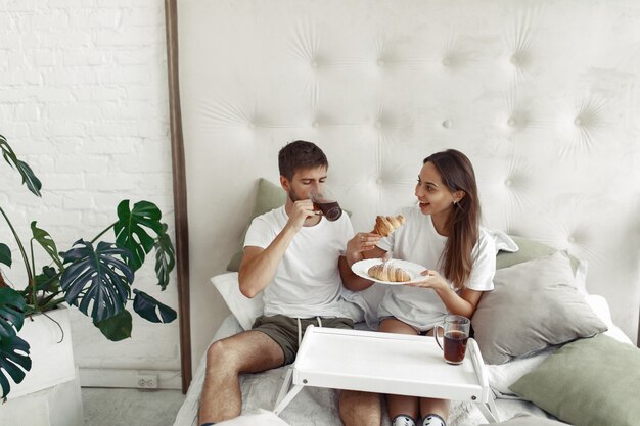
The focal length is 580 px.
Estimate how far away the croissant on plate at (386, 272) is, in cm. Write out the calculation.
Edge pixels: (368, 270), (410, 277)
True span ≈ 12.6 cm
Apparent span = sqrt((410 - 368)^2 + (277 - 270)^2) = 43 px
Depth = focal length * true span / apparent span = 580 * 12.6 / 43 = 170.0 cm
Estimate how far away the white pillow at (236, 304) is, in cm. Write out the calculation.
Edge pixels: (215, 275), (250, 329)
True span ≈ 22.8 cm
Apparent span = sqrt((250 - 215)^2 + (329 - 275)^2) = 64 px
Depth = focal length * true span / apparent span = 580 * 22.8 / 64 = 206.6 cm
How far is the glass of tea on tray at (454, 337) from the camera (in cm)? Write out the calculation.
Edge pixels: (451, 314), (452, 364)
True span ≈ 12.7 cm
Apparent span = sqrt((452 - 451)^2 + (364 - 314)^2) = 50 px
Depth = focal length * true span / apparent span = 580 * 12.7 / 50 = 147.3 cm
